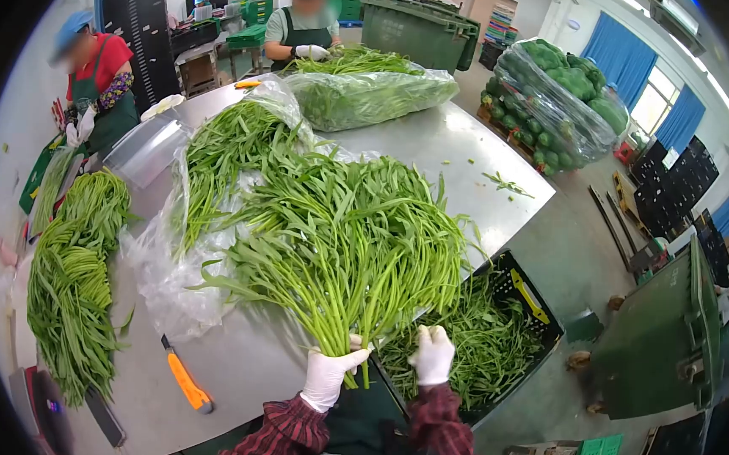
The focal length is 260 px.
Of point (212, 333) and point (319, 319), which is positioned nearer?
point (319, 319)

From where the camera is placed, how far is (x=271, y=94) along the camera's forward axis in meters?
0.79

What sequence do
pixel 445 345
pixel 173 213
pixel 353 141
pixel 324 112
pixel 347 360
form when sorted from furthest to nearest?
pixel 353 141
pixel 324 112
pixel 173 213
pixel 445 345
pixel 347 360

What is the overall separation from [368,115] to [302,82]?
261mm

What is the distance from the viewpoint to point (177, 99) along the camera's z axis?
127.4 centimetres

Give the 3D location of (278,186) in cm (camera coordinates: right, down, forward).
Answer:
(-20.9, -10.1, 60.4)

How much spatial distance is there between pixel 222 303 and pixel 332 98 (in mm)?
650

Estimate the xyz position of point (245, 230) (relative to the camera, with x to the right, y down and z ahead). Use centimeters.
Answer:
(-28.3, 0.5, 57.4)

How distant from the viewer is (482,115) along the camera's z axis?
2.64 meters

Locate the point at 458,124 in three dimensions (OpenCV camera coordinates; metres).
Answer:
(0.393, -0.441, 0.989)

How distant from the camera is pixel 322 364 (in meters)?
0.33

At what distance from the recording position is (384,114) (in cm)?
86.1

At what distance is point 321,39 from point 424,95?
2.656ft

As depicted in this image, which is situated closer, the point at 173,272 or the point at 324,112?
the point at 173,272

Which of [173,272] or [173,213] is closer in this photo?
[173,272]

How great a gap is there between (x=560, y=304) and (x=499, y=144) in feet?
4.76

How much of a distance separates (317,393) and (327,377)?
1.07 inches

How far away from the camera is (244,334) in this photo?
1.452 feet

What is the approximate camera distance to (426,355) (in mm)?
382

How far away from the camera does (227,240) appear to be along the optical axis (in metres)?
0.54

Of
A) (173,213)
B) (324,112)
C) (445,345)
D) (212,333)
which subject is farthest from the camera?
(324,112)

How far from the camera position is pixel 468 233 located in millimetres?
654

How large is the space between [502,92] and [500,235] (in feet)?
7.90
